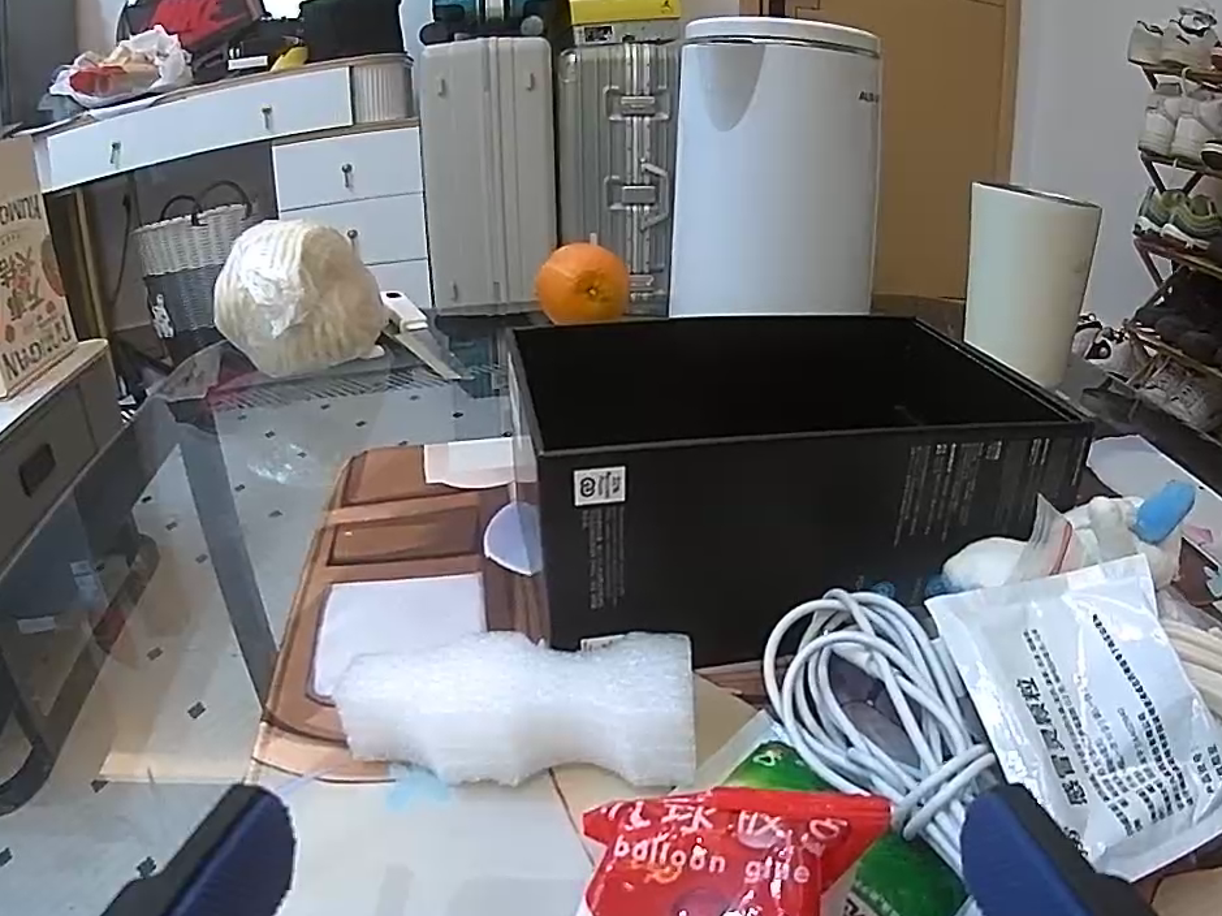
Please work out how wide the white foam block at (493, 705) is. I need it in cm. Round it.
4cm
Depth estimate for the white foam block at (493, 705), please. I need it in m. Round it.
0.19m
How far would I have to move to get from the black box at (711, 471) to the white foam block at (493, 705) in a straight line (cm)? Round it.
8cm
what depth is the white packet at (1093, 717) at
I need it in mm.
169mm
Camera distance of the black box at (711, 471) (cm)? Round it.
20cm
